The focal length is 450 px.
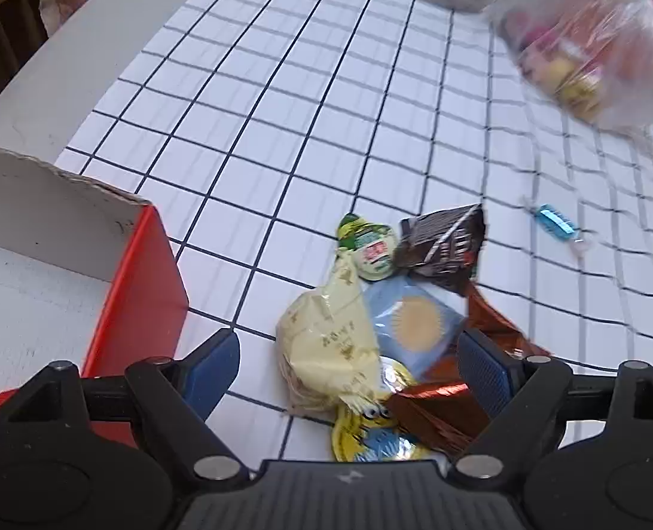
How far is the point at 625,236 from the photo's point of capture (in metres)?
0.338

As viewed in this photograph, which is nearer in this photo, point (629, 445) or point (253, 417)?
point (629, 445)

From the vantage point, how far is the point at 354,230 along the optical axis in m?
0.284

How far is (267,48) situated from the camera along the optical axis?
1.192 feet

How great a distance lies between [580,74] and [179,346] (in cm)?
43.0

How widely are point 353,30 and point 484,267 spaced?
0.869 feet

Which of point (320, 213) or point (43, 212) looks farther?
point (320, 213)

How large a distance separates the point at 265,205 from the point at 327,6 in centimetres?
25.5

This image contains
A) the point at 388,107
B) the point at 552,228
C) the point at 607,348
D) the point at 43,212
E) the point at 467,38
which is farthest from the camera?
the point at 467,38

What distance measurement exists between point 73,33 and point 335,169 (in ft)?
0.976

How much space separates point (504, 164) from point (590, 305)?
0.136 meters

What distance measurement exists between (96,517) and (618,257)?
0.397 m

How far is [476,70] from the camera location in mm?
397

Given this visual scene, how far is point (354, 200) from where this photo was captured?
0.308 m

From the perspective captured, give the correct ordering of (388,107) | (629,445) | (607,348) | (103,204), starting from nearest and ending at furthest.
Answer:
(629,445) < (103,204) < (607,348) < (388,107)

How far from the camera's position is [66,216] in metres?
0.186

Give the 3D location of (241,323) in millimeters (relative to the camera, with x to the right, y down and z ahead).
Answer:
(-49, 34, 257)

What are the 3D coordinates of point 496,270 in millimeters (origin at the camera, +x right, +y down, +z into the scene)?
(120, 5, 301)

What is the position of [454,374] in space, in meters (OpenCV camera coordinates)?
(0.064, 0.057, 0.218)

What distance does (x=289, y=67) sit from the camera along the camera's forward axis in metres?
0.356

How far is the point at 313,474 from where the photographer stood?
6.1cm

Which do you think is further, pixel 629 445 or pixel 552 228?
pixel 552 228

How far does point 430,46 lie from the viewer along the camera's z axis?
403 mm
